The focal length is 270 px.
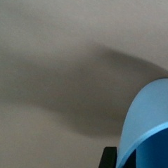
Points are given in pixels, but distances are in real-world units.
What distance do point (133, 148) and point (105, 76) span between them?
101 millimetres

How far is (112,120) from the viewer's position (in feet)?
0.769

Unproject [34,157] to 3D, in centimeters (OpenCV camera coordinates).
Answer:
(-4.2, 6.4, 25.4)

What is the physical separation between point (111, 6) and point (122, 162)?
0.384ft

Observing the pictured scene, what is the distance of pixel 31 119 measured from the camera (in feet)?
0.785

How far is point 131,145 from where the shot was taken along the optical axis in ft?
0.413

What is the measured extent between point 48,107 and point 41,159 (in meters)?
0.053

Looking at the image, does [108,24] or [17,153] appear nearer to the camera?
[108,24]

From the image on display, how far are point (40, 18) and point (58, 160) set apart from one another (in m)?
0.125

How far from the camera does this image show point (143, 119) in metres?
0.143

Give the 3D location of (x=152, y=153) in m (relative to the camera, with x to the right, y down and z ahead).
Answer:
(0.054, 0.055, 0.211)

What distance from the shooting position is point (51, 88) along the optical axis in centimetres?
22.7

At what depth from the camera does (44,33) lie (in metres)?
0.211

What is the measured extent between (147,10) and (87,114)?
99 millimetres

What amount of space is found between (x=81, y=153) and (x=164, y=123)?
140mm

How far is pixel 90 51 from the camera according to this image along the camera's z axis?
21.3 cm

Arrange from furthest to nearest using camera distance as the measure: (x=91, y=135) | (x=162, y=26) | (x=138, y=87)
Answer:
1. (x=91, y=135)
2. (x=138, y=87)
3. (x=162, y=26)

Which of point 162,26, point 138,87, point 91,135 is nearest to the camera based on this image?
point 162,26

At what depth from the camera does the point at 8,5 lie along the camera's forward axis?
20.5cm

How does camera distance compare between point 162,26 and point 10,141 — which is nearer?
point 162,26

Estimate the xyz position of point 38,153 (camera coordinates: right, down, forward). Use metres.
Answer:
(-0.038, 0.060, 0.252)

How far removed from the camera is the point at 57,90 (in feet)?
0.747
